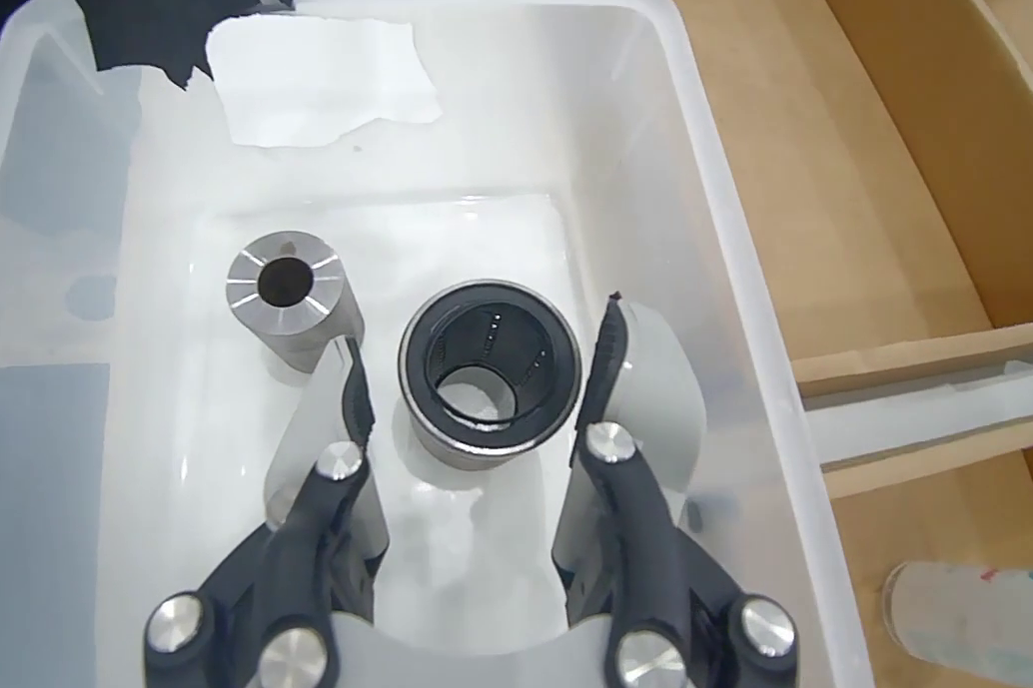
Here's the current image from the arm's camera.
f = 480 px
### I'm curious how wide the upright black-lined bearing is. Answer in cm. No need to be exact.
about 5 centimetres

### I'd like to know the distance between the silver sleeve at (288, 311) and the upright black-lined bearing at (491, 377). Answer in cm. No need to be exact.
about 8 centimetres

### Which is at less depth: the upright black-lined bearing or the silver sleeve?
the silver sleeve

